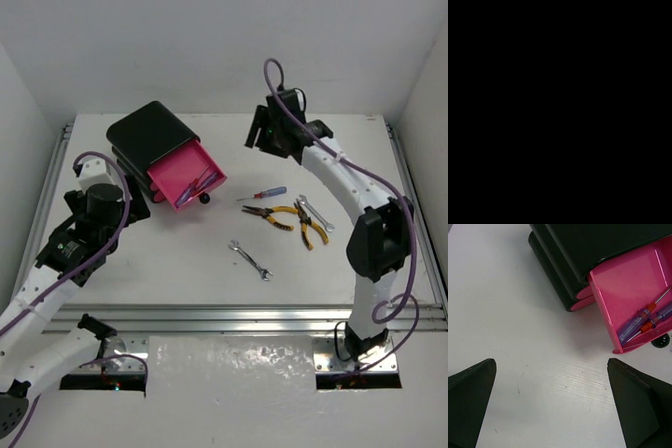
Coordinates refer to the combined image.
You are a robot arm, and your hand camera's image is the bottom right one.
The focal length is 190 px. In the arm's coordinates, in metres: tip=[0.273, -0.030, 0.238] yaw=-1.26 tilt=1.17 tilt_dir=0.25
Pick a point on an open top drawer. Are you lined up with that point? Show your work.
Open top drawer: at (624, 277)
Where the gripper would land, going straight down: (539, 382)
Gap right in the picture ≈ 0.134 m
Gap up in the picture ≈ 0.165 m
Picture right, in the arm's axes = (cos(yaw), sin(yaw)) = (cos(-1.26), sin(-1.26)) = (0.306, -0.952)
Picture up, in the arm's axes = (-sin(yaw), cos(yaw)) = (0.952, 0.306)
Move = gap right · picture right + gap up · picture up = 0.134 · (0.306, -0.952) + 0.165 · (0.952, 0.306) = (0.198, -0.077) m
Goal = tip + move = (0.273, -0.030) + (0.198, -0.077) = (0.471, -0.107) m
Length of the move = √(0.198² + (-0.077)²) = 0.212 m
Lined up (within 0.02 m)? 0.212 ≥ 0.02, so no
